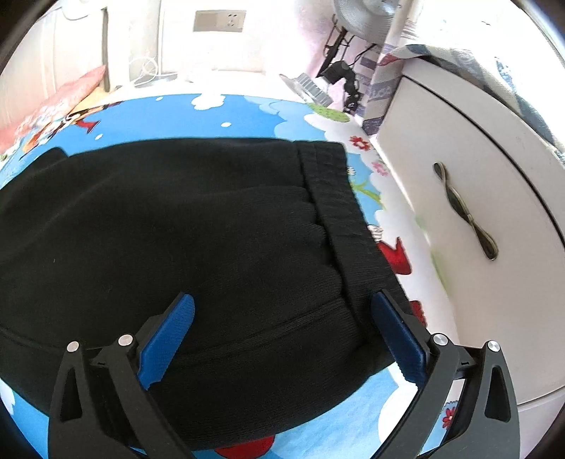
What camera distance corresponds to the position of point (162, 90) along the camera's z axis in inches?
16.60

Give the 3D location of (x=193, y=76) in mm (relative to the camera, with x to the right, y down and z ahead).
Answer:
(-255, -446, 456)

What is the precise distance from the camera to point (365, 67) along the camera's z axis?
1.558ft

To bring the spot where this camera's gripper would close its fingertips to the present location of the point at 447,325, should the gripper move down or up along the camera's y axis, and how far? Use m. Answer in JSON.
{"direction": "down", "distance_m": 0.051}

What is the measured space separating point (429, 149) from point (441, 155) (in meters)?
0.02

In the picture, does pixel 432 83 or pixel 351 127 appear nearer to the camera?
pixel 432 83

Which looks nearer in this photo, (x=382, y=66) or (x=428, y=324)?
(x=428, y=324)

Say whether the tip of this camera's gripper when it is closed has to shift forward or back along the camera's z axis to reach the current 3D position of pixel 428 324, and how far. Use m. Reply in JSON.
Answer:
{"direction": "forward", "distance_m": 0.021}

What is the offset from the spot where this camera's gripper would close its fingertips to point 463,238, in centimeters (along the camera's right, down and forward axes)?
(17.8, -3.3, 3.5)

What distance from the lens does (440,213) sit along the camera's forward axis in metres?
0.20

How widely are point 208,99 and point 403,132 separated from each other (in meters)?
0.33

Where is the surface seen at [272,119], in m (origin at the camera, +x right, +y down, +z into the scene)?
(-0.017, -0.175, 0.299)

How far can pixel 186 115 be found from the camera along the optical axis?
0.27 m

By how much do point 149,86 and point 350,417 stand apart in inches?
31.05

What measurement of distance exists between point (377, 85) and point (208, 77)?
0.49m

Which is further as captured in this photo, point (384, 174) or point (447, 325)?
point (384, 174)

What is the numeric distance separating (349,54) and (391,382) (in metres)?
0.75

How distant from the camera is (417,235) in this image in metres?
0.21

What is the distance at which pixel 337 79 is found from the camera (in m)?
0.42

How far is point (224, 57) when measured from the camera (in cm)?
55.1

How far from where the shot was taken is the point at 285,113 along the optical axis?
0.32 m

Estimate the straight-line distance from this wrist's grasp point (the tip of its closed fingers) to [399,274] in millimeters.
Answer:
113

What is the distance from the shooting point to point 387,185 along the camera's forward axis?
25.6cm

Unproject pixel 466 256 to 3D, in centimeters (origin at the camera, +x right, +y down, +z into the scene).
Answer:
(17.9, 2.1, 15.9)

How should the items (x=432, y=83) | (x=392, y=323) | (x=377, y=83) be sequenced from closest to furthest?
(x=392, y=323) < (x=432, y=83) < (x=377, y=83)

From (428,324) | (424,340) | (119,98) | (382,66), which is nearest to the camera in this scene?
(424,340)

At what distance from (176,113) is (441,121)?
1.219 feet
